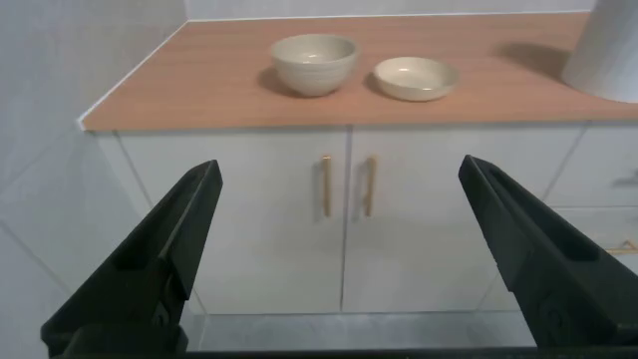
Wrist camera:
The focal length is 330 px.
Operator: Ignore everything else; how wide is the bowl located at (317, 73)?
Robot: 12.3cm
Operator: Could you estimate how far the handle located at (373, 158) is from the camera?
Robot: 56.4cm
